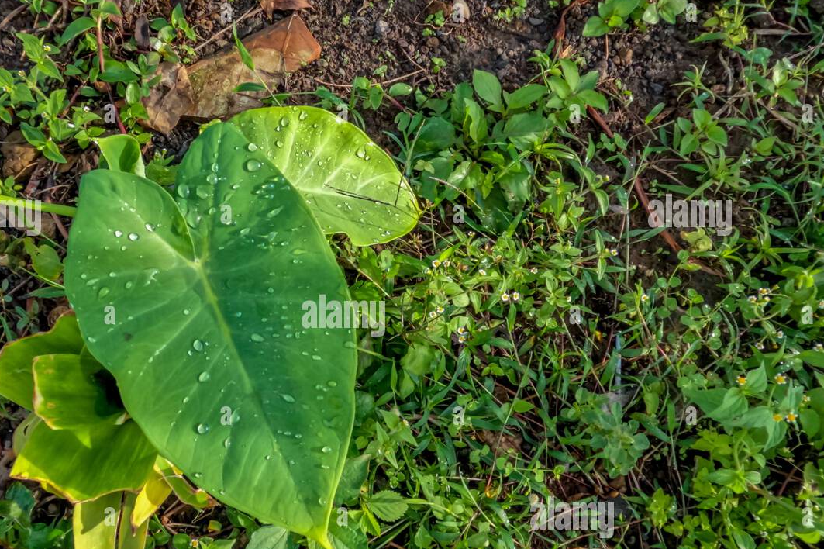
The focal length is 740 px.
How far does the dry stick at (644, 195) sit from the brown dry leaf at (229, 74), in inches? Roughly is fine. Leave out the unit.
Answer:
15
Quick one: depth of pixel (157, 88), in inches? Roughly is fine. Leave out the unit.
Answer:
25
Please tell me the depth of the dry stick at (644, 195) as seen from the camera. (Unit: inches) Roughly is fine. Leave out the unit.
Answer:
25
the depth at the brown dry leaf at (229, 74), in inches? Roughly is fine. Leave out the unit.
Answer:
25
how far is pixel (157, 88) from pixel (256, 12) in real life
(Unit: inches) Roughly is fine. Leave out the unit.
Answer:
5
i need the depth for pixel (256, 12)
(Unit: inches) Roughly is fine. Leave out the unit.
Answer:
26
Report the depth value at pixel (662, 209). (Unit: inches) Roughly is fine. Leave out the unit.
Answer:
25
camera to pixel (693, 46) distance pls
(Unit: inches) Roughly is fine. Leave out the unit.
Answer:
26
